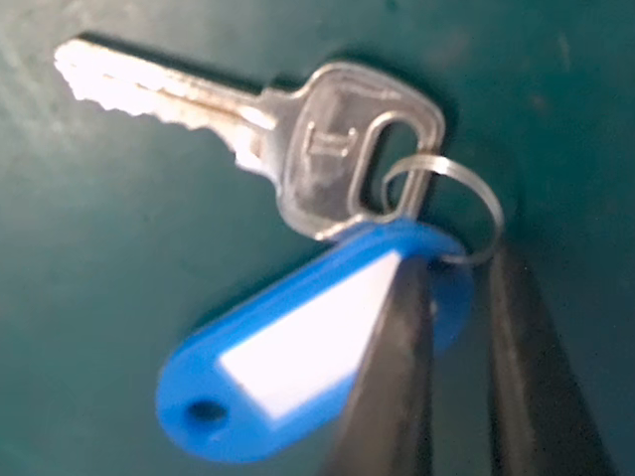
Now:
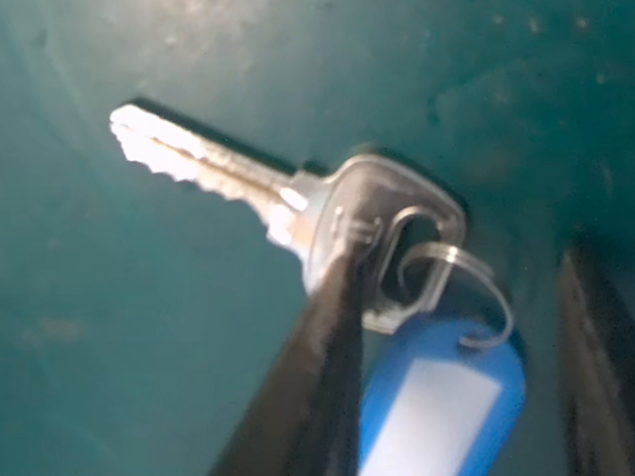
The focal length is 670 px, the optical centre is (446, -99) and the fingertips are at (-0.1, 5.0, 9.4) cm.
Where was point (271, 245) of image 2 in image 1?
[238, 172]
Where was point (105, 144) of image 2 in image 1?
[34, 85]
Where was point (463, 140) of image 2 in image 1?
[423, 24]
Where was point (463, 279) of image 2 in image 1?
[448, 188]
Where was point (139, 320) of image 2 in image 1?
[72, 292]
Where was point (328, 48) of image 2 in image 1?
out of view
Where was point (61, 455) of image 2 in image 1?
out of view
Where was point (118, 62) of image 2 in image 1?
out of view
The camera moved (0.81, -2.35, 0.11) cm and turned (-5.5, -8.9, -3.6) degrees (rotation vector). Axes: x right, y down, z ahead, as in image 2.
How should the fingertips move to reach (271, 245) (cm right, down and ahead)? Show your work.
In image 1: (238, 172)
Lens distortion: small
With the camera's turn undone = (238, 172) rotated by (5.5, 8.9, 3.6) degrees = (339, 82)
Parallax in y = 82 - 245 = -163 px
Pixels from centre = 82 - (-99) = 181 px
Depth = (focal length * move down - pixels from centre * move ahead) / parallax = (670 * (-2.35) - 181 * 0.11) / (-163) = (-1574.5 - 19.91) / (-163) = -1594.41 / (-163) = 9.8 cm
Right of the camera ≈ -2.6 cm
Down from the camera ≈ 4.7 cm
Offset = (right, down, depth) - fingertips = (-2.6, 4.7, 9.8) - (-0.1, 5.0, 9.4) = (-2.5, -0.3, 0.4) cm
Is that point where the fingertips would close? maybe
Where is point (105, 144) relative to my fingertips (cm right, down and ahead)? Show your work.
In image 1: (34, 85)
Lens distortion: small
With the camera's turn undone = (34, 85) rotated by (5.5, 8.9, 3.6) degrees = (164, -14)
Parallax in y = -14 - 144 = -158 px
Pixels from centre = -14 - (-99) = 85 px
Depth = (focal length * move down - pixels from centre * move ahead) / parallax = (670 * (-2.35) - 85 * 0.11) / (-158) = (-1574.5 - 9.35) / (-158) = -1583.85 / (-158) = 10.0 cm
Right of the camera ≈ -5.1 cm
Down from the camera ≈ 3.4 cm
Offset = (right, down, depth) - fingertips = (-5.1, 3.4, 10.0) - (-0.1, 5.0, 9.4) = (-5.0, -1.6, 0.6) cm
Is that point where the fingertips would close? no
